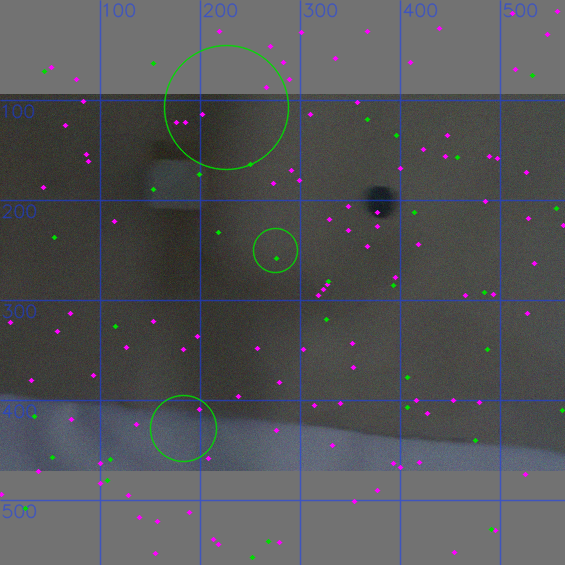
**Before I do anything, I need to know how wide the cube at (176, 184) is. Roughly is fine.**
37 millimetres

